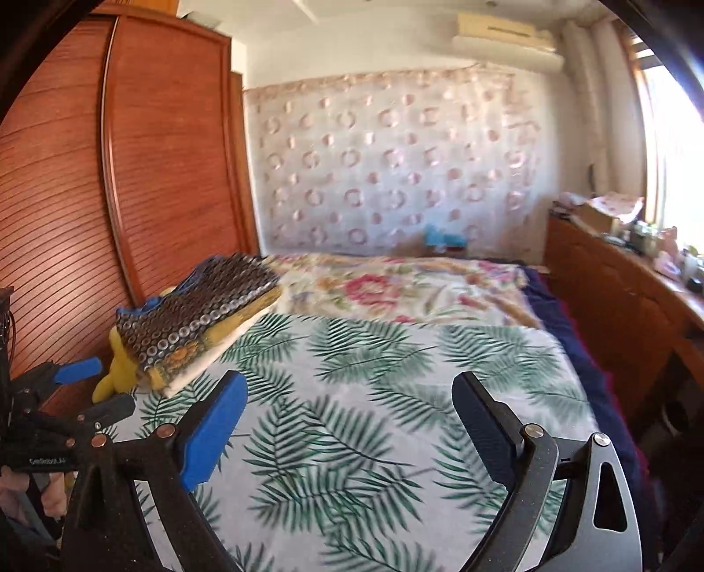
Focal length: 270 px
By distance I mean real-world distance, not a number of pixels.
Q: distance between pixel (288, 189) and pixel (343, 131)? roughly 2.1 ft
So how far away from us is pixel (401, 136) in this picture? roughly 5.5 ft
Find the real distance, not the image one, between pixel (400, 233) and pixel (401, 136). roughly 2.4 ft
